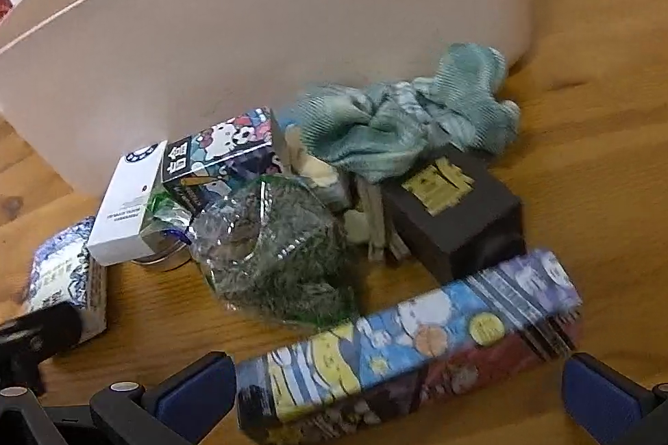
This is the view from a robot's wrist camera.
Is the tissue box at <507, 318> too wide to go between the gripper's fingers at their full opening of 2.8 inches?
No
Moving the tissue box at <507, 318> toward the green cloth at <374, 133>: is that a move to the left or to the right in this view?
Left
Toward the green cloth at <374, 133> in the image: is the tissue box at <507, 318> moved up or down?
Up
